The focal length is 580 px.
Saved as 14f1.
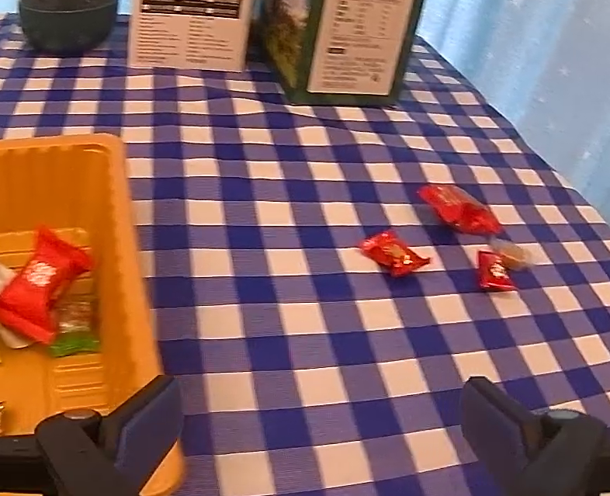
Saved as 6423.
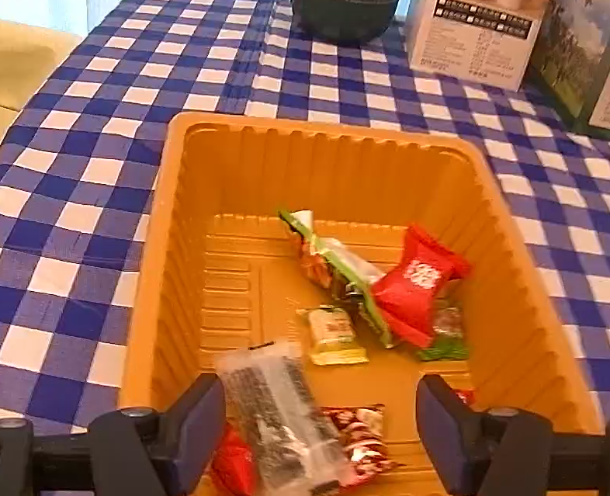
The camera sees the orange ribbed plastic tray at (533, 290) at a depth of 30 centimetres.
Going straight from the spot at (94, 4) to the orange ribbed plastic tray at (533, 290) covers 103 centimetres.
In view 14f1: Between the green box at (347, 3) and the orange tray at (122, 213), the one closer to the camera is the orange tray.
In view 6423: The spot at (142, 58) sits 55 centimetres from the camera.
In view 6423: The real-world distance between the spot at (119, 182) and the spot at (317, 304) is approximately 17 centimetres.
